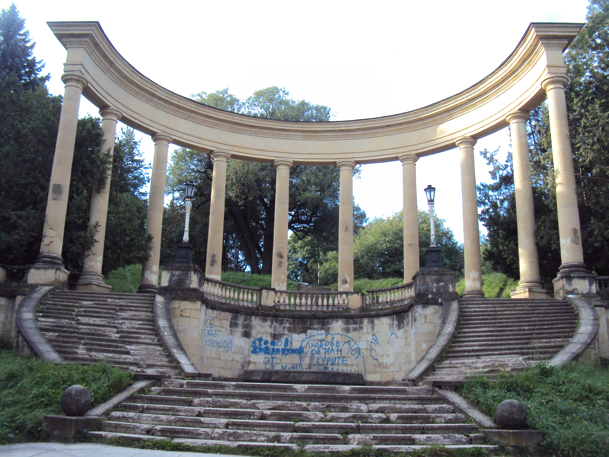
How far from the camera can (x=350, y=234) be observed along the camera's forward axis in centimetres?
3894

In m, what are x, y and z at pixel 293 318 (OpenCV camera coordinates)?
(-0.64, 5.35, 29.98)

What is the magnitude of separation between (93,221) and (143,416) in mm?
21720

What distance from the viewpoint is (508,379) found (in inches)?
637

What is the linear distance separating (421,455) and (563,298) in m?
19.9

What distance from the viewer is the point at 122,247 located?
34.4 m

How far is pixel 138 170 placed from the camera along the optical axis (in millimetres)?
79375

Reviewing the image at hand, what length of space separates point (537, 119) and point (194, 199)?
1237 inches

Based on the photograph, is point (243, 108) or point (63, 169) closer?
point (63, 169)

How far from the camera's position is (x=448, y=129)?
3894 cm

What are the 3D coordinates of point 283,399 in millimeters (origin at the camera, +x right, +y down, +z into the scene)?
(-661, 5299, 15578)

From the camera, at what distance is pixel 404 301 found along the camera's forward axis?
93.7 ft

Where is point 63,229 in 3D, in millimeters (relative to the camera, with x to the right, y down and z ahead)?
(-14329, 64, 29797)

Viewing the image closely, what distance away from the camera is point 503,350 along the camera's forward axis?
2294 centimetres

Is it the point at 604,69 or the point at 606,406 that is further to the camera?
the point at 604,69

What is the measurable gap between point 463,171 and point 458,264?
34.5 metres

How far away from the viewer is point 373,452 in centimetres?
1198

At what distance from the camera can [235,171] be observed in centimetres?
5934

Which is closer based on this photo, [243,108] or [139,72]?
[139,72]

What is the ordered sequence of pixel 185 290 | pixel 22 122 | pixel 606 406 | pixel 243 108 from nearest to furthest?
pixel 606 406, pixel 185 290, pixel 22 122, pixel 243 108

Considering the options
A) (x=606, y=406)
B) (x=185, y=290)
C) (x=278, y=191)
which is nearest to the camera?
(x=606, y=406)

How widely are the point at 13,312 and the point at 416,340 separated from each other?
20.6 metres

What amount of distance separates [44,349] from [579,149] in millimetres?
33206
